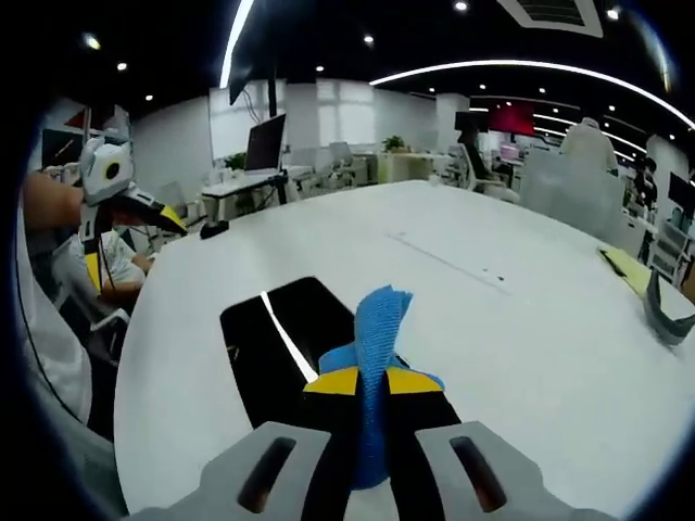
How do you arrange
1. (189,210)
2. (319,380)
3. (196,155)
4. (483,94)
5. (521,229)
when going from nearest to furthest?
(319,380), (521,229), (189,210), (196,155), (483,94)

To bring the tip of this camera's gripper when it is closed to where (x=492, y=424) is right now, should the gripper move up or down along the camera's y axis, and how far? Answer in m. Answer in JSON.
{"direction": "down", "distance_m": 0.083}

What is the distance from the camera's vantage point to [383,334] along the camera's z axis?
0.118 metres

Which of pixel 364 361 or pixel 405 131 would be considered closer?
pixel 364 361

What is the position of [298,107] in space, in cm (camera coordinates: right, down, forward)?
(-133.5, -332.5, 383.0)

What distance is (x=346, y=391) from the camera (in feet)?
0.263

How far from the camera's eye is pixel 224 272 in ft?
1.262

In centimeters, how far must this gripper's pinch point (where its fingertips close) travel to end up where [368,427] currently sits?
5.0

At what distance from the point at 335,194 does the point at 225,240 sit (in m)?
0.470

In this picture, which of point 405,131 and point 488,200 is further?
point 405,131

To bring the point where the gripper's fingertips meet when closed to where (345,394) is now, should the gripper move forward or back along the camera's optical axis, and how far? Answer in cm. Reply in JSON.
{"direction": "back", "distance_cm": 5.0}

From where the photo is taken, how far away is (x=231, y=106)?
10.618 ft

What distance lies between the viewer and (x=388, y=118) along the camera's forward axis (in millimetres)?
4857

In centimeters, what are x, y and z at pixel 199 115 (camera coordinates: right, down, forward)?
(-322.1, -299.0, 291.3)

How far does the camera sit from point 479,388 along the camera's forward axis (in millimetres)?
175

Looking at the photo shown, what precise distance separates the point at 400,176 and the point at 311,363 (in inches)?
157.45

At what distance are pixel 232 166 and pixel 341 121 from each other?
3.095 meters

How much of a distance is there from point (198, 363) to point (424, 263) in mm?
371

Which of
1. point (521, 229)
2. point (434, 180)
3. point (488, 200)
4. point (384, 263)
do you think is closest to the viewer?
point (384, 263)

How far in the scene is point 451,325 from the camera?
253mm

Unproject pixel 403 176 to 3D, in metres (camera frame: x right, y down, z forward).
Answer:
(0.741, -1.594, 3.796)

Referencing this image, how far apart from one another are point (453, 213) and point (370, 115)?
530.9cm

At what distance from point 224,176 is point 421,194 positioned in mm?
2282

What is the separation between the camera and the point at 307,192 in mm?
4118

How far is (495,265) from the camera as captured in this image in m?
0.359

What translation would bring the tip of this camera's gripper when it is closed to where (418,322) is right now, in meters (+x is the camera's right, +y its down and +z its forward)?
(0.057, 0.013, 0.134)

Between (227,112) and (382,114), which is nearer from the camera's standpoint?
(227,112)
